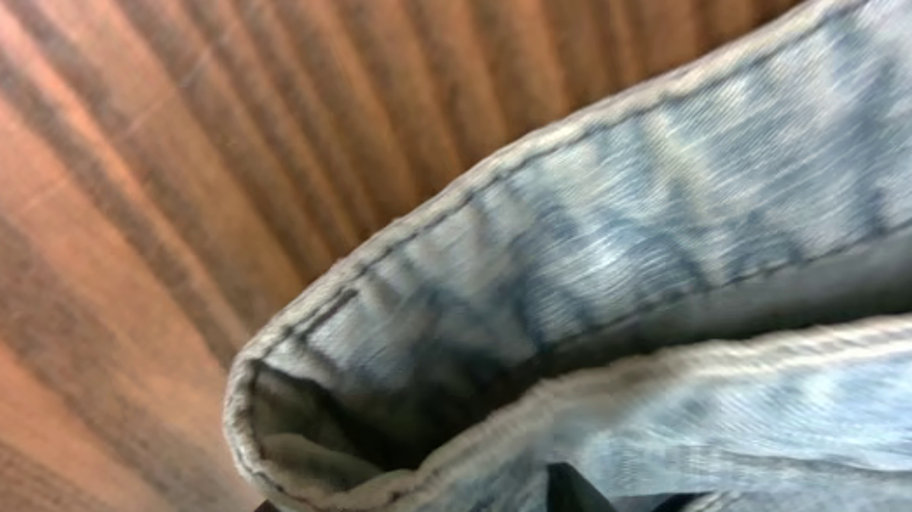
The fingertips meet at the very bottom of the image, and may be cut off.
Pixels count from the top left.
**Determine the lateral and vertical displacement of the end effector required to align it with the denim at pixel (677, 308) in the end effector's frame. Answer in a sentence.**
The gripper is lined up with the denim at pixel (677, 308) once it moves 4.2 centimeters to the right and 2.6 centimeters up.

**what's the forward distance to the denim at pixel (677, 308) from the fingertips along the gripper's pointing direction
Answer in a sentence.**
In the pointing direction, the distance still to close between the jaws and the denim at pixel (677, 308) is 1.7 centimeters.

